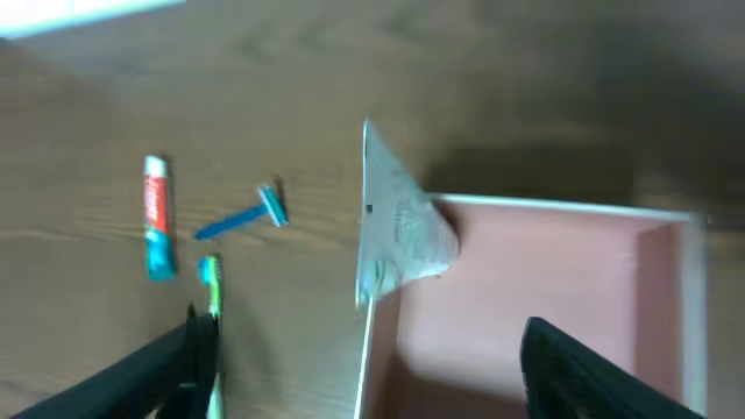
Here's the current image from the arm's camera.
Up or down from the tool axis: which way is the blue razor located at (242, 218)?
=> down
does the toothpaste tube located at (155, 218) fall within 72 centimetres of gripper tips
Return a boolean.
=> true
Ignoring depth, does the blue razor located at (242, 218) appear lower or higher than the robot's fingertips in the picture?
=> higher
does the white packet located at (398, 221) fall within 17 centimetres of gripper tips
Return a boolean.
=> true
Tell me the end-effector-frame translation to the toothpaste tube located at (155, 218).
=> left by 25.2 centimetres, down by 12.2 centimetres, forward by 32.1 centimetres
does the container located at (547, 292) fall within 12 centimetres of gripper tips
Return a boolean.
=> false
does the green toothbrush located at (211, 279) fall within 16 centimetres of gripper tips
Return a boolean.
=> false
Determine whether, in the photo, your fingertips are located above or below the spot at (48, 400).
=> above
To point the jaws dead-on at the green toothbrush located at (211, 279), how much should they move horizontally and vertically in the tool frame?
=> left by 17.4 centimetres, down by 17.1 centimetres
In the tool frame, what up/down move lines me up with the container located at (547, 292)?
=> down by 12.5 centimetres
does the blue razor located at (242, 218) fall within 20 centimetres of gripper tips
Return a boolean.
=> false
